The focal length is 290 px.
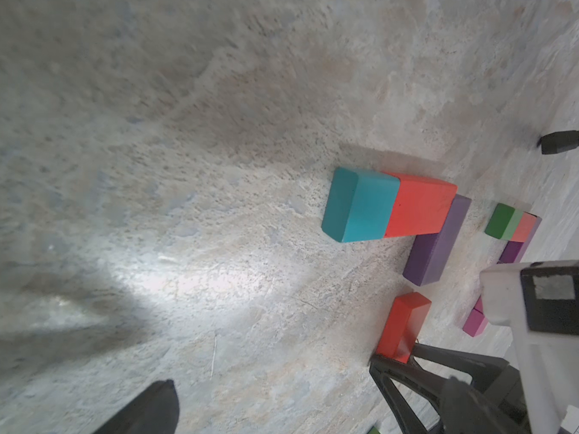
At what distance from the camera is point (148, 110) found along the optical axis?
0.08m

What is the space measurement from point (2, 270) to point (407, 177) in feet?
0.49

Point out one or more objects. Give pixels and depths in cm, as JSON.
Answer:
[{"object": "red bar block", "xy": [418, 206], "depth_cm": 14.8}, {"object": "teal block", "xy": [356, 210], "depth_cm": 12.2}]

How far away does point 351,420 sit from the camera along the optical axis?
0.786ft

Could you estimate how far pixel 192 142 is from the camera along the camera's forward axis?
9.1cm

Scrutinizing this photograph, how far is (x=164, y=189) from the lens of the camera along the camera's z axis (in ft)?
0.30

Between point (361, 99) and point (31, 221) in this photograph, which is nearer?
point (31, 221)

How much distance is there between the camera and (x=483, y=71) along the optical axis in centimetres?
16.2

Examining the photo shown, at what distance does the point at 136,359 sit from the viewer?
10.6cm

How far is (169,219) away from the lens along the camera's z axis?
0.313 feet

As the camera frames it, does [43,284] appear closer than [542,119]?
Yes

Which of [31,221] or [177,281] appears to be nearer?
[31,221]

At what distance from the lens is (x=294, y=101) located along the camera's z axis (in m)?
0.10

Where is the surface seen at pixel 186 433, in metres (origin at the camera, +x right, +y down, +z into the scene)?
(-0.047, 0.094, 0.133)

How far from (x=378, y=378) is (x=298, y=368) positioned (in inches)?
3.46

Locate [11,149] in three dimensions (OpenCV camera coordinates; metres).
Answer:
(-0.062, -0.014, 0.071)

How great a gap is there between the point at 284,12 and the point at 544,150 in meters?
0.29

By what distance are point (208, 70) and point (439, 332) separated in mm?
317
